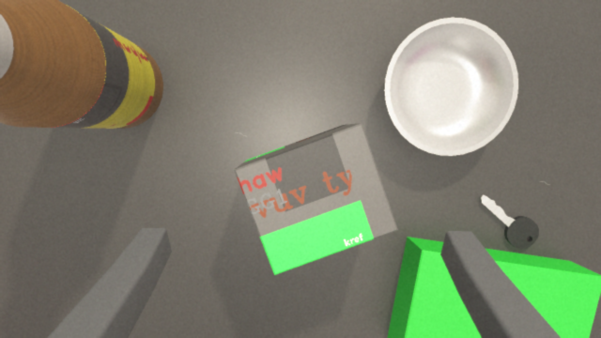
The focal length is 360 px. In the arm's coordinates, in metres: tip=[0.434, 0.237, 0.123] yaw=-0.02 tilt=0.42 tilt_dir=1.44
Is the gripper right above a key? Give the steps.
Key: at (514, 225)
Spot straight below the gripper: (298, 199)
Gap right in the picture ≈ 0.147 m
Gap up in the picture ≈ -0.029 m
Picture right, in the arm's axes = (cos(yaw), sin(yaw)) = (cos(-0.02), sin(-0.02)) = (1.000, -0.020)
Picture up, in the arm's axes = (-sin(yaw), cos(yaw)) = (0.020, 1.000)
Move = gap right × picture right + gap up × picture up = 0.147 × (1.000, -0.020) + (-0.029) × (0.020, 1.000) = (0.146, -0.032) m
New position = tip + move = (0.434, 0.237) + (0.146, -0.032) = (0.580, 0.205) m
Length of the move = √(0.146² + (-0.032)²) = 0.149 m
Lined up (within 0.02 m)? 0.149 ≥ 0.02, so no
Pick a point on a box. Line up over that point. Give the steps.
Box: at (315, 197)
Spot straight below the gripper: (298, 199)
Gap right in the picture ≈ 0.009 m
Gap up in the picture ≈ 0.000 m
Picture right, in the arm's axes = (cos(yaw), sin(yaw)) = (cos(-0.02), sin(-0.02)) = (1.000, -0.020)
Picture up, in the arm's axes = (-sin(yaw), cos(yaw)) = (0.020, 1.000)
Move = gap right × picture right + gap up × picture up = 0.009 × (1.000, -0.020) + 0.000 × (0.020, 1.000) = (0.009, 0.000) m
New position = tip + move = (0.434, 0.237) + (0.009, 0.000) = (0.443, 0.237) m
Length of the move = √(0.009² + 0.000²) = 0.009 m
Lined up already (within 0.02 m)? 0.009 < 0.02, so yes
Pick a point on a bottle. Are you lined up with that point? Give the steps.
Bottle: at (71, 70)
Spot straight below the gripper: (298, 199)
Gap right in the picture ≈ -0.088 m
Gap up in the picture ≈ 0.055 m
Picture right, in the arm's axes = (cos(yaw), sin(yaw)) = (cos(-0.02), sin(-0.02)) = (1.000, -0.020)
Picture up, in the arm's axes = (-sin(yaw), cos(yaw)) = (0.020, 1.000)
Move = gap right × picture right + gap up × picture up = -0.088 × (1.000, -0.020) + 0.055 × (0.020, 1.000) = (-0.087, 0.057) m
New position = tip + move = (0.434, 0.237) + (-0.087, 0.057) = (0.347, 0.294) m
Length of the move = √((-0.087)² + 0.057²) = 0.104 m
Lined up (within 0.02 m)? 0.104 ≥ 0.02, so no
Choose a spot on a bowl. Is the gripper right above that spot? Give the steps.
Bowl: at (451, 86)
Spot straight below the gripper: (298, 199)
Gap right in the picture ≈ 0.099 m
Gap up in the picture ≈ 0.062 m
Picture right, in the arm's axes = (cos(yaw), sin(yaw)) = (cos(-0.02), sin(-0.02)) = (1.000, -0.020)
Picture up, in the arm's axes = (-sin(yaw), cos(yaw)) = (0.020, 1.000)
Move = gap right × picture right + gap up × picture up = 0.099 × (1.000, -0.020) + 0.062 × (0.020, 1.000) = (0.100, 0.060) m
New position = tip + move = (0.434, 0.237) + (0.100, 0.060) = (0.534, 0.297) m
Length of the move = √(0.100² + 0.060²) = 0.117 m
Lined up (within 0.02 m)? 0.117 ≥ 0.02, so no
